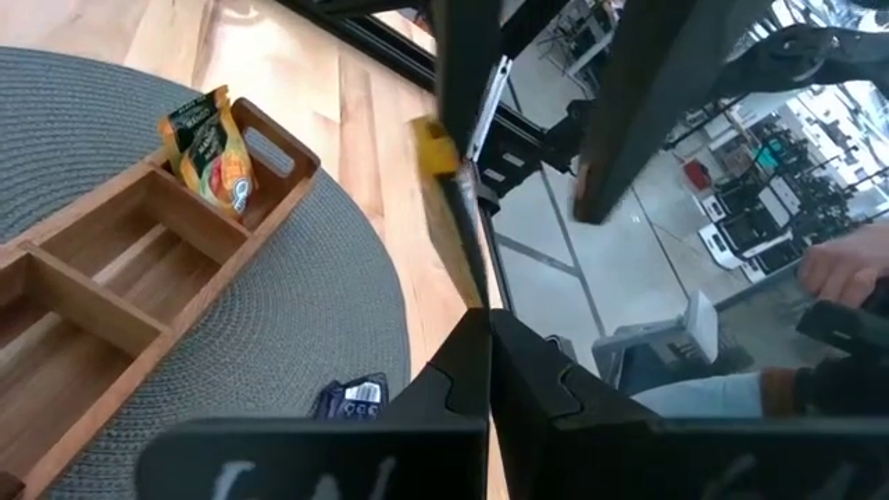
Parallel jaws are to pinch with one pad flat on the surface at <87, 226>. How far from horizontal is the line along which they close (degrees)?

4

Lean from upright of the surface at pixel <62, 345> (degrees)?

89

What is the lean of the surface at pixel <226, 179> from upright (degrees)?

55

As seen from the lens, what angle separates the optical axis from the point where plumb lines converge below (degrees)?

54

